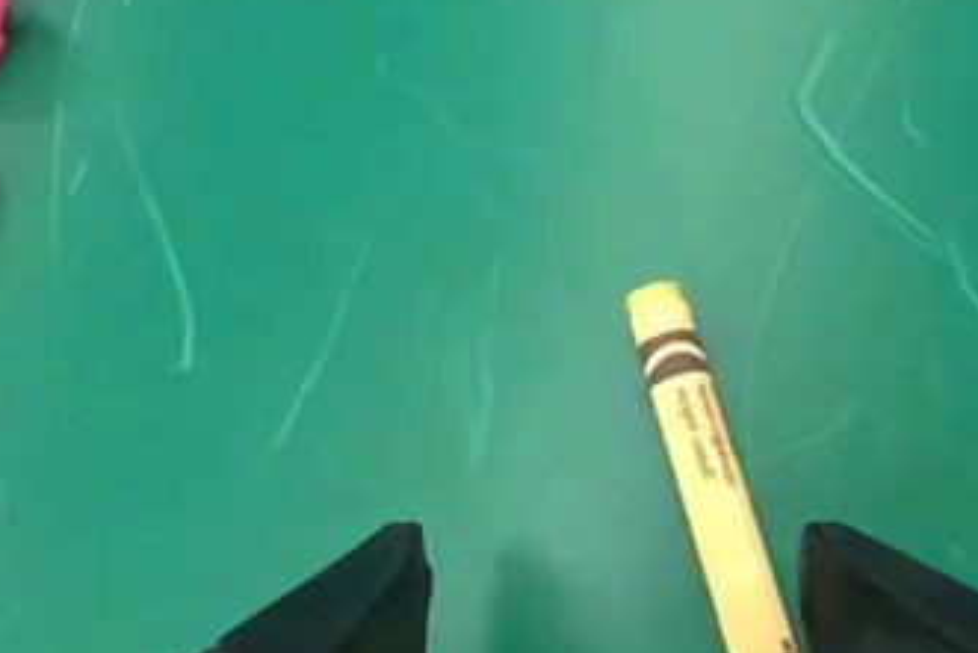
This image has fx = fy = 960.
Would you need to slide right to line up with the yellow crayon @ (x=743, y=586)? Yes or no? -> yes
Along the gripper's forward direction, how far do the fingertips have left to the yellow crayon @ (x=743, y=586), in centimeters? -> 1.0
